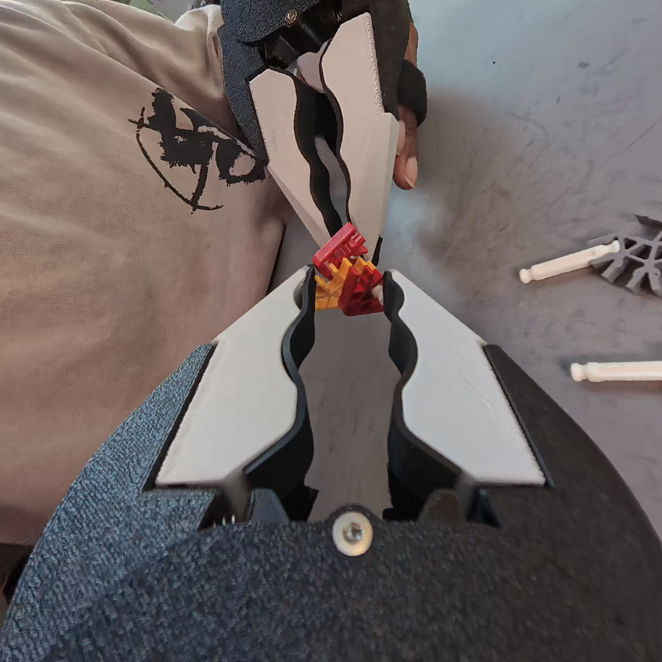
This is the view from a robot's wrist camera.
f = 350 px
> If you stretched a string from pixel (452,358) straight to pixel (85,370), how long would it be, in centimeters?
The Euclidean distance from pixel (452,358) to pixel (85,370) measures 26 cm.
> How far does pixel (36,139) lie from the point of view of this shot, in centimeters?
The depth of pixel (36,139) is 26 cm.
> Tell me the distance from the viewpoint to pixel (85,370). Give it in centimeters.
The estimated depth of pixel (85,370) from the camera is 25 cm.
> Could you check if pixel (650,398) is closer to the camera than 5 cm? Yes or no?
no
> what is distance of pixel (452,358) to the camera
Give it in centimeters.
Pixel (452,358) appears at a camera distance of 9 cm.
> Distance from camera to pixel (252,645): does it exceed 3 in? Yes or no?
no
